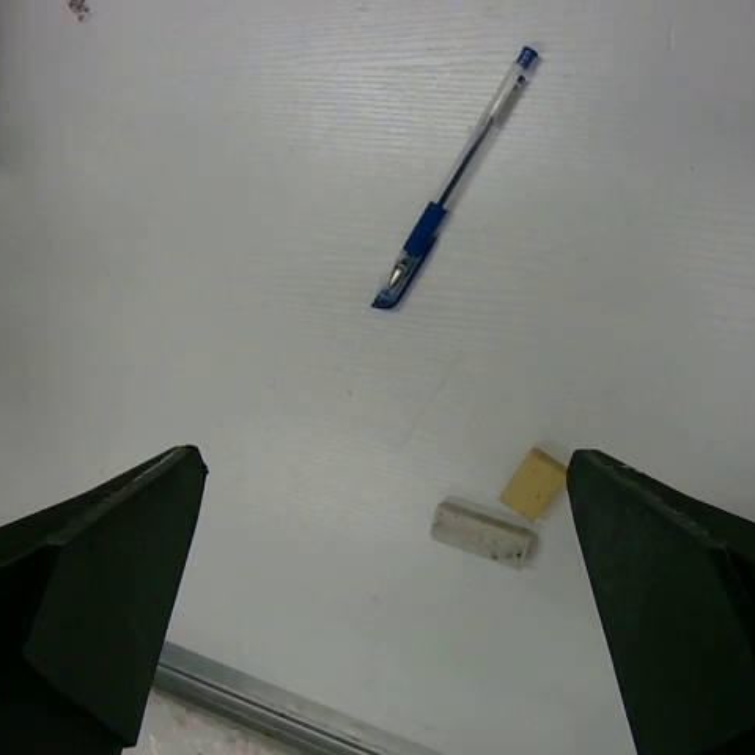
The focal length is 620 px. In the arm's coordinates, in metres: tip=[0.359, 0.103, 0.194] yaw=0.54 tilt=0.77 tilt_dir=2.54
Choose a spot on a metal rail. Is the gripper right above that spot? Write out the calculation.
Metal rail: pixel (261, 708)
Where the gripper would land: (522, 358)
Offset right in the image ~ -0.176 m
Offset up in the image ~ -0.260 m
Image right, in the arm's axes = (cos(yaw), sin(yaw)) = (cos(0.54), sin(0.54)) = (0.858, 0.514)
Image up, in the arm's axes = (-sin(yaw), cos(yaw)) = (-0.514, 0.858)
Move = offset right * image right + offset up * image up = -0.176 * (0.858, 0.514) + (-0.260) * (-0.514, 0.858) = (-0.017, -0.314) m
Goal = tip + move = (0.359, 0.103) + (-0.017, -0.314) = (0.342, -0.211) m
Length of the move = sqrt((-0.017)**2 + (-0.314)**2) = 0.314 m
Lined up (within 0.02 m)? 0.314 >= 0.02, so no
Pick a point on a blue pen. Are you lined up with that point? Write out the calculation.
Blue pen: pixel (450, 181)
Where the gripper would land: (522, 358)
Offset right in the image ~ -0.038 m
Offset up in the image ~ 0.090 m
Image right, in the arm's axes = (cos(yaw), sin(yaw)) = (cos(0.54), sin(0.54)) = (0.858, 0.514)
Image up, in the arm's axes = (-sin(yaw), cos(yaw)) = (-0.514, 0.858)
Move = offset right * image right + offset up * image up = -0.038 * (0.858, 0.514) + 0.090 * (-0.514, 0.858) = (-0.079, 0.058) m
Goal = tip + move = (0.359, 0.103) + (-0.079, 0.058) = (0.280, 0.161) m
Length of the move = sqrt((-0.079)**2 + 0.058**2) = 0.098 m
Lined up (within 0.02 m)? 0.098 >= 0.02, so no
